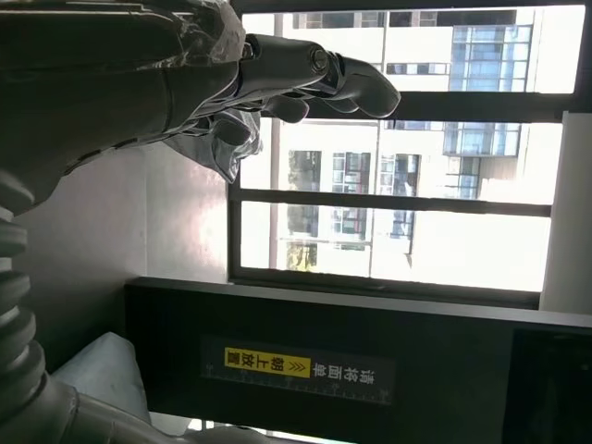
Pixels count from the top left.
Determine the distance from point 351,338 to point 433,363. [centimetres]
7 centimetres.
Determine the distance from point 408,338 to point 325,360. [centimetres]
8 centimetres.
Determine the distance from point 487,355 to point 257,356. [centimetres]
21 centimetres.
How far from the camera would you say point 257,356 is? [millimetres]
384 millimetres.
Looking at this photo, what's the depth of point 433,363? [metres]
0.35 metres.
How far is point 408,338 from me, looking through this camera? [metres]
0.35 metres.
